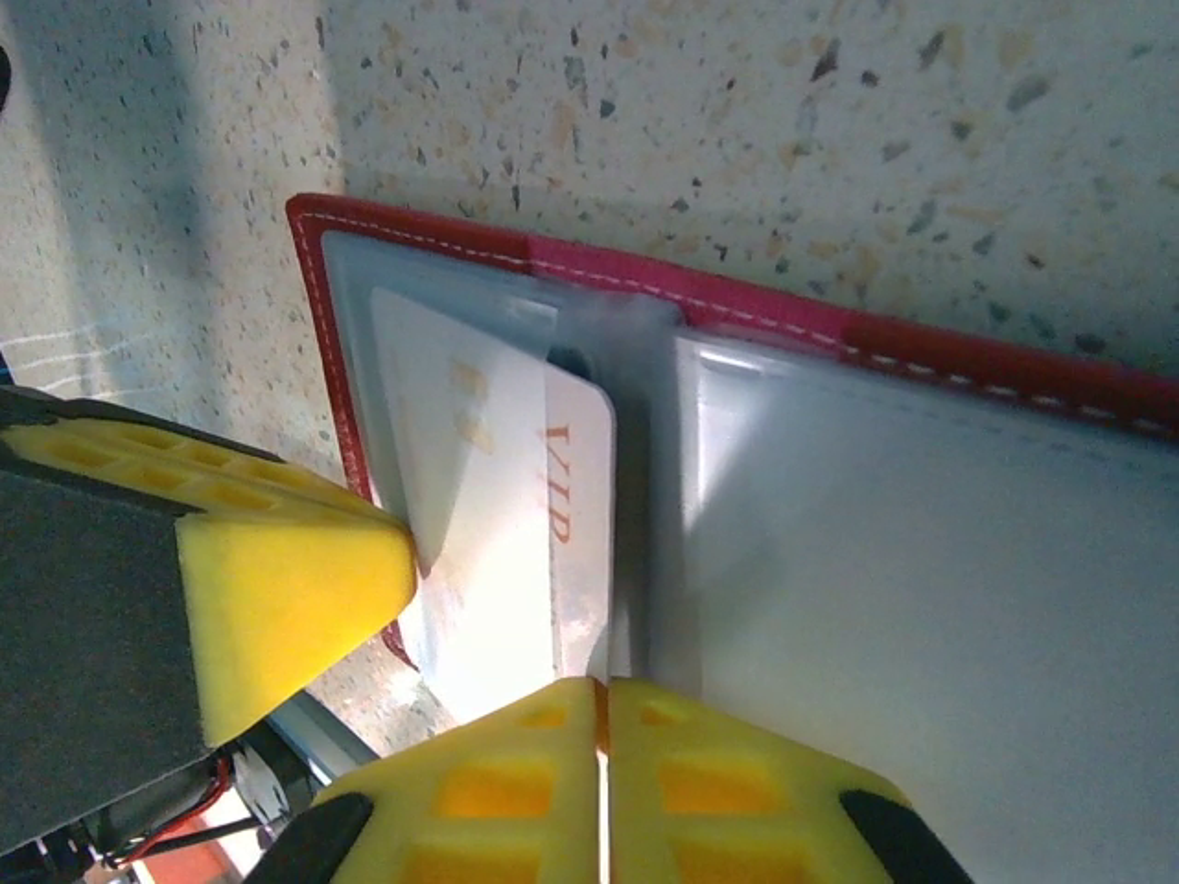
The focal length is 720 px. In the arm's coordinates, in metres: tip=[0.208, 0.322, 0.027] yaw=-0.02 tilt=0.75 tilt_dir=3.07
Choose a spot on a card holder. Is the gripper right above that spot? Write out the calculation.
Card holder: pixel (774, 310)
Where the gripper would land: (668, 663)
Error right in the picture: about 0.012 m
Error up in the picture: about 0.051 m
Picture right, in the arm's axes = (cos(yaw), sin(yaw)) = (cos(-0.02), sin(-0.02)) = (1.000, -0.020)
Picture up, in the arm's axes = (-sin(yaw), cos(yaw)) = (0.020, 1.000)
Move = error right * picture right + error up * picture up = 0.012 * (1.000, -0.020) + 0.051 * (0.020, 1.000) = (0.013, 0.051) m
New position = tip + move = (0.208, 0.322) + (0.013, 0.051) = (0.221, 0.373) m
Distance to move = sqrt(0.013^2 + 0.051^2) = 0.053 m
Lined up (within 0.02 m)? 0.053 >= 0.02, so no
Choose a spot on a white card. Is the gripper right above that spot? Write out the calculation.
White card: pixel (489, 500)
Where the gripper would land: (668, 663)
Error right in the picture: about -0.035 m
Error up in the picture: about 0.014 m
Picture right, in the arm's axes = (cos(yaw), sin(yaw)) = (cos(-0.02), sin(-0.02)) = (1.000, -0.020)
Picture up, in the arm's axes = (-sin(yaw), cos(yaw)) = (0.020, 1.000)
Move = error right * picture right + error up * picture up = -0.035 * (1.000, -0.020) + 0.014 * (0.020, 1.000) = (-0.035, 0.015) m
New position = tip + move = (0.208, 0.322) + (-0.035, 0.015) = (0.173, 0.337) m
Distance to move = sqrt((-0.035)^2 + 0.015^2) = 0.038 m
Lined up (within 0.02 m)? 0.038 >= 0.02, so no
